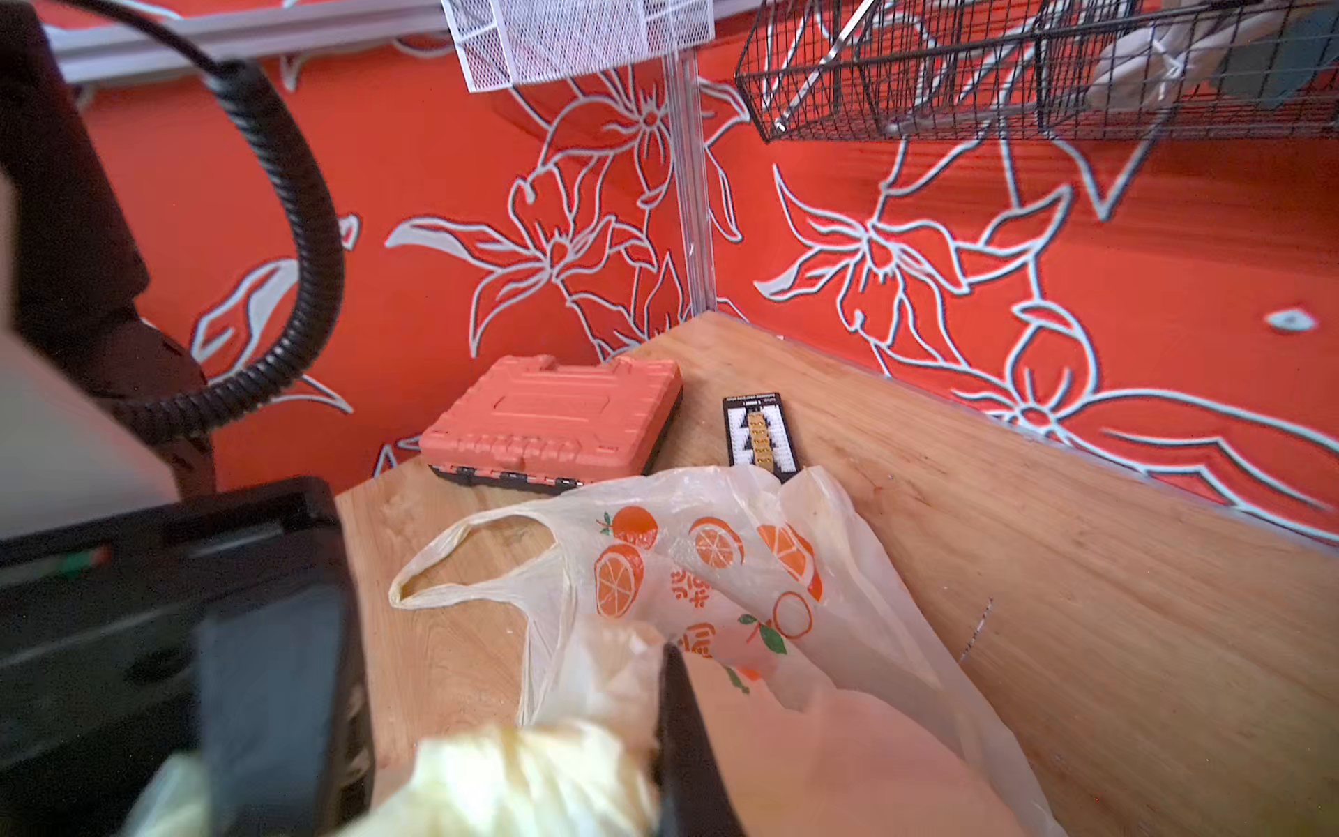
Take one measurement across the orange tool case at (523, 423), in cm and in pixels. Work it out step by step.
Real size ≈ 27.0 cm
Edges: (436, 421), (666, 427)
Size in the image = √((666 − 436)² + (427 − 421)²) = 230 px
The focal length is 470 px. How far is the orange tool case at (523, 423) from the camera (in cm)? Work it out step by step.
Distance from the camera = focal length × real size / size in the image = 470 × 27.0 / 230 = 55.2 cm
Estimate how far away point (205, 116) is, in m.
0.433
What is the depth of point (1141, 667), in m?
0.294
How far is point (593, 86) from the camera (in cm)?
62.8
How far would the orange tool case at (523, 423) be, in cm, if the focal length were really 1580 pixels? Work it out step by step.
Distance from the camera = focal length × real size / size in the image = 1580 × 27.0 / 230 = 185.5 cm
